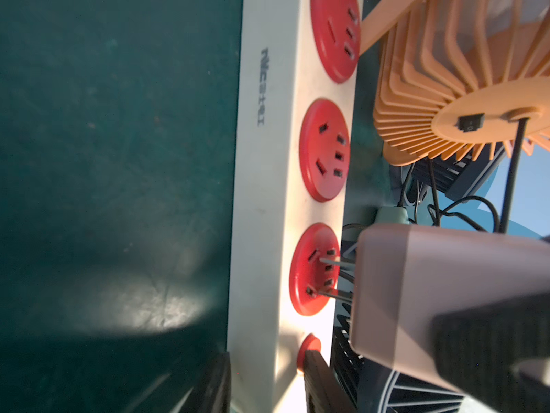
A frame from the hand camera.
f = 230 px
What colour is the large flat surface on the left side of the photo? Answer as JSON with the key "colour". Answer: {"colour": "dark green"}
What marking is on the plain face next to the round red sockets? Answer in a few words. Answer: Small grey printed lettering
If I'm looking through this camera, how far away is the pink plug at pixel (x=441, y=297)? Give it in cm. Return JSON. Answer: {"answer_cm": 6.3}
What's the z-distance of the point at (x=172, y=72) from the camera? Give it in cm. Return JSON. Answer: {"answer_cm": 6.9}
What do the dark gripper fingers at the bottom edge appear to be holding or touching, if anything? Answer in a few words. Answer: The white power strip
